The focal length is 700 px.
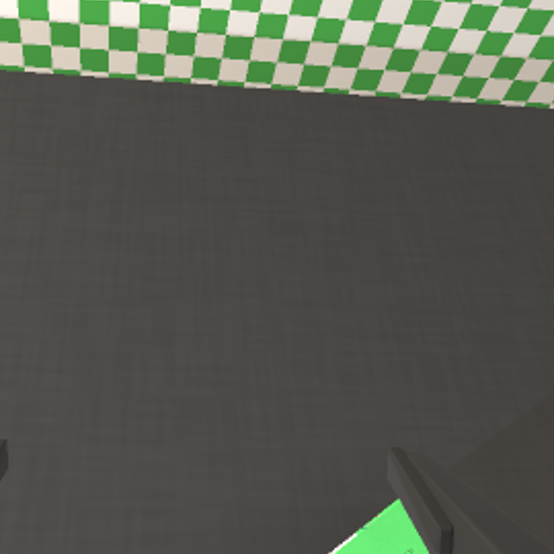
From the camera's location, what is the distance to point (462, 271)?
355 mm

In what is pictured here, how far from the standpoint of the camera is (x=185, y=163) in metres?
0.360

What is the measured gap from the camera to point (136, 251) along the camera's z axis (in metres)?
0.322

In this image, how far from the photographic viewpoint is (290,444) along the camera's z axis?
0.286 metres

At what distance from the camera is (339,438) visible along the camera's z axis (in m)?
0.292

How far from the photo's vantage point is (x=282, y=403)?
29.5cm
